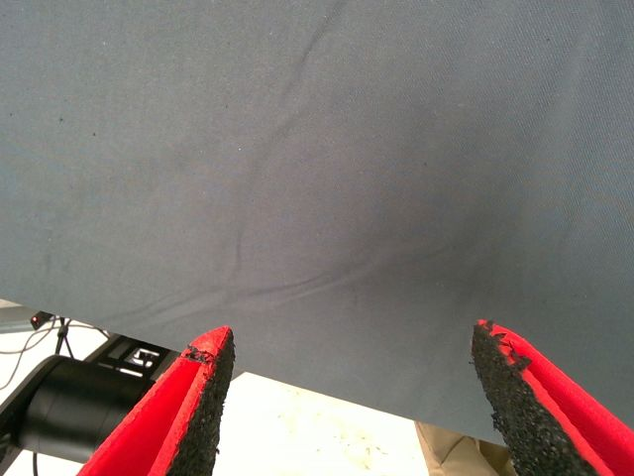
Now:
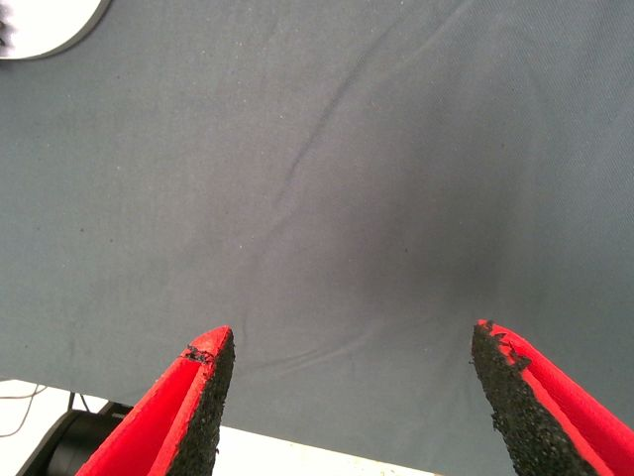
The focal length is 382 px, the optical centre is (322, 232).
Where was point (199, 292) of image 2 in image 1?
[191, 201]
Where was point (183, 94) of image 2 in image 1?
out of view
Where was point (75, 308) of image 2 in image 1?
[52, 214]
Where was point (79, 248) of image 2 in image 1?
[58, 141]
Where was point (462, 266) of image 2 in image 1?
[485, 187]
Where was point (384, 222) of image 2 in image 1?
[403, 129]
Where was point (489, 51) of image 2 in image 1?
out of view
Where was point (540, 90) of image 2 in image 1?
out of view
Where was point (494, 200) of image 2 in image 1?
[529, 109]
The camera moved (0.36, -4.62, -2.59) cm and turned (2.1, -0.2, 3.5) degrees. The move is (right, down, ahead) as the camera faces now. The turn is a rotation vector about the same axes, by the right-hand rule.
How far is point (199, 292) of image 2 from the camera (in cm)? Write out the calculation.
Match in image 1: (191, 201)
Lens distortion: small
With the camera's turn undone = (191, 201) rotated by (-2.1, 0.2, -3.5) degrees = (192, 223)
Parallax in y = 223 - 292 = -69 px
Pixels from centre = 223 - 232 = -9 px
Depth = (focal length * move down - pixels from centre * move ahead) / parallax = (382 * (-4.62) - (-9) * (-2.59)) / (-69) = (-1764.84 - 23.31) / (-69) = -1788.15 / (-69) = 25.9 cm
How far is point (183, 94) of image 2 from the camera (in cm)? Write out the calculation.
Match in image 1: out of view, so can't triangulate
Estimated depth ~ 21.4 cm
